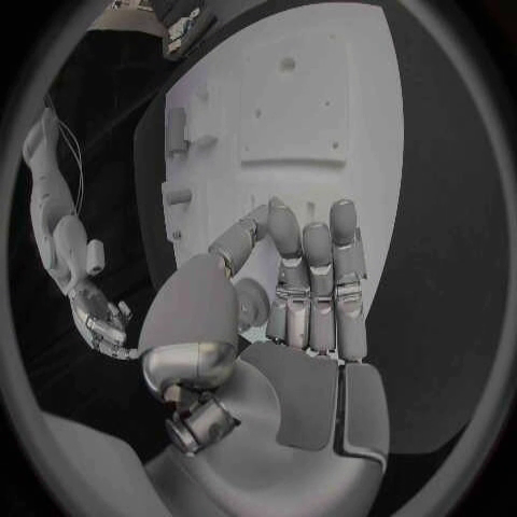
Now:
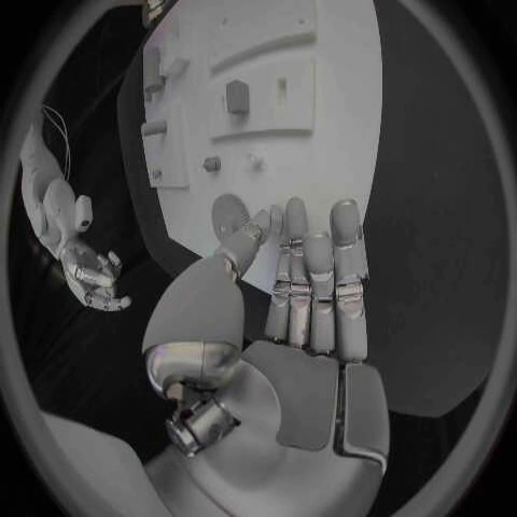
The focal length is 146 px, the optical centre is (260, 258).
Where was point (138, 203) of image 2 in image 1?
[148, 242]
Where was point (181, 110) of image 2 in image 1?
[206, 183]
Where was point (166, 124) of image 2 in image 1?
[191, 195]
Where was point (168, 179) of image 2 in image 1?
[188, 245]
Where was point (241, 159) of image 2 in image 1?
[267, 254]
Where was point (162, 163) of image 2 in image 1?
[182, 227]
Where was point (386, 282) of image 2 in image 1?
[381, 356]
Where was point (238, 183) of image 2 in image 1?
[262, 272]
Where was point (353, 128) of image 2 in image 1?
[368, 247]
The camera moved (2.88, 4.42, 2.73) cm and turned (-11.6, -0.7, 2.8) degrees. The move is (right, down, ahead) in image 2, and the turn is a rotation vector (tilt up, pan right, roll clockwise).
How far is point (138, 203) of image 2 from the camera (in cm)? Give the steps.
Match in image 1: (148, 242)
Lens distortion: too large to triangulate
Depth by eye ≈ 39.6 cm
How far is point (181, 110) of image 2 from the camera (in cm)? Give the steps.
Match in image 1: (206, 183)
Lens distortion: too large to triangulate
Depth by eye ≈ 14.2 cm
